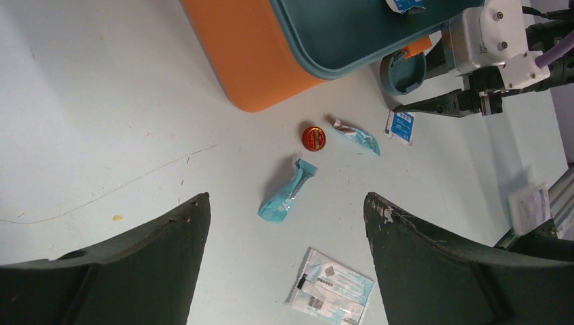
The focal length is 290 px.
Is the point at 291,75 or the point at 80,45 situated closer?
the point at 291,75

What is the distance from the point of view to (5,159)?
0.632 ft

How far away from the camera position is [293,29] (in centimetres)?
15.3

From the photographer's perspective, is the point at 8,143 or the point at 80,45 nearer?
the point at 8,143

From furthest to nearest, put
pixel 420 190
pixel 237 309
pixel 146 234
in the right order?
pixel 420 190 > pixel 237 309 > pixel 146 234

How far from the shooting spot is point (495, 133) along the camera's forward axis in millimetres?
495

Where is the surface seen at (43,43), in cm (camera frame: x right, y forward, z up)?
(-17.5, 20.5, 8.5)

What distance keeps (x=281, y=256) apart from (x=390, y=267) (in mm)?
190

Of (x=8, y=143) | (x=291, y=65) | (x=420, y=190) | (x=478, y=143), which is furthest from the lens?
(x=478, y=143)

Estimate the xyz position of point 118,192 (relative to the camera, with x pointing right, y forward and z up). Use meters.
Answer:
(-0.131, 0.223, -0.023)

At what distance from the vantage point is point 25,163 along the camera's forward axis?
19.7 centimetres

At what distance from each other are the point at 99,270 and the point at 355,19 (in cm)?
22.0

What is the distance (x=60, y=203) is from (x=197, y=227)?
144 millimetres

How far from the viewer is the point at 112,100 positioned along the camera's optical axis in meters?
0.224

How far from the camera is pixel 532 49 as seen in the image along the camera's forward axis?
0.247 metres

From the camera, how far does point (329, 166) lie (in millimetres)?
321

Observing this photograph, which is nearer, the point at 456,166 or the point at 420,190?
the point at 420,190

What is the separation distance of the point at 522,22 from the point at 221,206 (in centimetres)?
26.7

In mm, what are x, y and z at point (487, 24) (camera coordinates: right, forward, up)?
(134, 195, 94)

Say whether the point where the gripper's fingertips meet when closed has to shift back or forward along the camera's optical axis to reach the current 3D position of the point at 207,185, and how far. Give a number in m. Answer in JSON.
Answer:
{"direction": "forward", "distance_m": 0.107}

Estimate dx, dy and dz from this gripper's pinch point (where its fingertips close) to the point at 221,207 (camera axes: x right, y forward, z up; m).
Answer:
(-0.059, 0.111, -0.021)

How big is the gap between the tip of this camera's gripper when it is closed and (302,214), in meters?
0.157

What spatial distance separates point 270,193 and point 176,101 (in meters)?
0.120

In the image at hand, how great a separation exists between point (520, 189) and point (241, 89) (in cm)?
53.9

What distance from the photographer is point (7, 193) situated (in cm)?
19.2

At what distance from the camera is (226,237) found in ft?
0.857

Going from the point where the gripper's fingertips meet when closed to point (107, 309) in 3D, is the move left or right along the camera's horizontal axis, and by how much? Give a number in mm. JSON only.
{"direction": "left", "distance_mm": 40}
